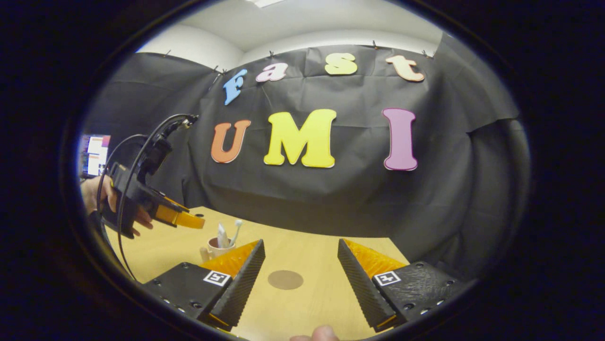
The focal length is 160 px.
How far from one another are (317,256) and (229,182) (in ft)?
2.082

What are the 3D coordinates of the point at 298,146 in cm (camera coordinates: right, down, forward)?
(-2.5, -14.9, 69.8)

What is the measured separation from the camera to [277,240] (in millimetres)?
566

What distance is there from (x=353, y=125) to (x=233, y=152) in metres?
0.670

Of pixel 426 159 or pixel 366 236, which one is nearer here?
pixel 426 159

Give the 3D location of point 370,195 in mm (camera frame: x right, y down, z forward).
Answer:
(271, 98, 579)

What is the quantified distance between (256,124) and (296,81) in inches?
14.97

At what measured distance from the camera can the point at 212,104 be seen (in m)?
0.942

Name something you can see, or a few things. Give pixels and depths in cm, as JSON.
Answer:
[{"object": "coaster", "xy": [284, 280], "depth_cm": 31.3}]

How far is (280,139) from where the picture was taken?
73.2 cm

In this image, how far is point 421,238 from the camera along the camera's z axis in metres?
0.478

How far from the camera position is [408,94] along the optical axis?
502 millimetres

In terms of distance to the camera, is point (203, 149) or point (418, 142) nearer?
point (418, 142)

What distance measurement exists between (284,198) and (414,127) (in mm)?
689

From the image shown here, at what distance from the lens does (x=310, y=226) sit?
66.9cm

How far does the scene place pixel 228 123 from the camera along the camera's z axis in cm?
87.2

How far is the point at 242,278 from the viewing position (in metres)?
0.073

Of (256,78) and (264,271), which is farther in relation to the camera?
(256,78)
